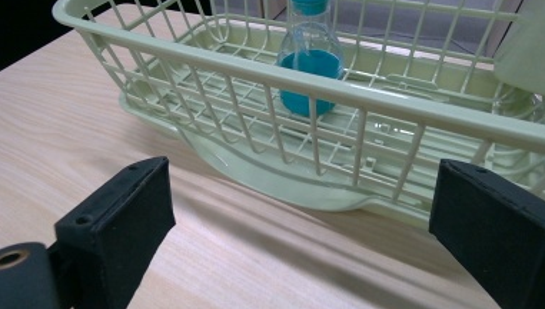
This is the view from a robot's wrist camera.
Q: Depth check: is the spot at pixel <119, 278> in front of the spot at pixel <155, 29> from the camera's point of view?
A: yes
Q: Which is the more faraway one, the spot at pixel <133, 213> or the spot at pixel <285, 82>?
A: spot at pixel <285, 82>
Q: So how far away from us is the spot at pixel <173, 118> in this picture (mm)?
A: 308
Q: How far apart, point to point, are the spot at pixel <155, 29> and the spot at pixel <95, 53> (mm)?
A: 311
Q: From this vantage point, how far off is the spot at pixel <259, 203> (mm)?
A: 292
Q: Give me the range from the camera to the spot at pixel <95, 53>. Report lengths in mm.
A: 272
